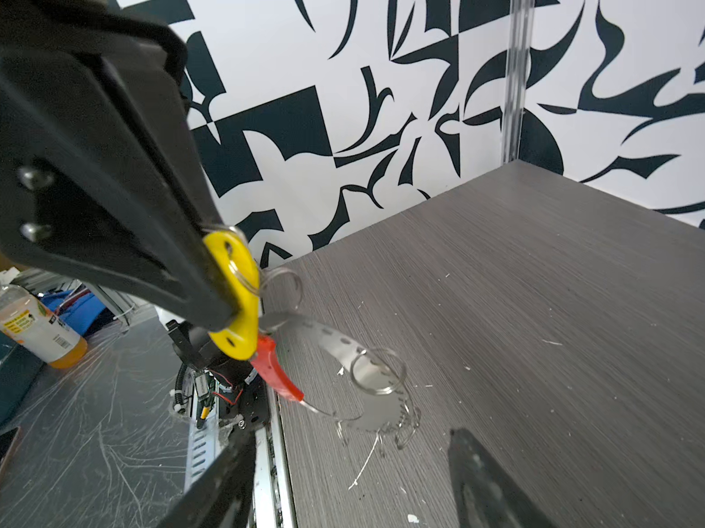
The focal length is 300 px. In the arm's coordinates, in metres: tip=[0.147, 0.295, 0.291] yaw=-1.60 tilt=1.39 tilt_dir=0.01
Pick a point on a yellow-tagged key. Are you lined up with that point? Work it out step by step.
Yellow-tagged key: at (235, 340)
Going straight down, the gripper lands: below the picture
Offset right in the picture ≈ -0.039 m
Offset up in the picture ≈ 0.030 m
Picture right, in the arm's axes = (cos(yaw), sin(yaw)) = (cos(-1.60), sin(-1.60)) = (-0.029, -1.000)
Picture up, in the arm's axes = (-sin(yaw), cos(yaw)) = (1.000, -0.029)
Move = offset right * picture right + offset up * picture up = -0.039 * (-0.029, -1.000) + 0.030 * (1.000, -0.029) = (0.031, 0.038) m
Target = tip + move = (0.147, 0.295) + (0.031, 0.038) = (0.178, 0.333) m
Distance to move = sqrt(0.031^2 + 0.038^2) = 0.049 m
Lined up (within 0.02 m)? 0.049 >= 0.02, so no
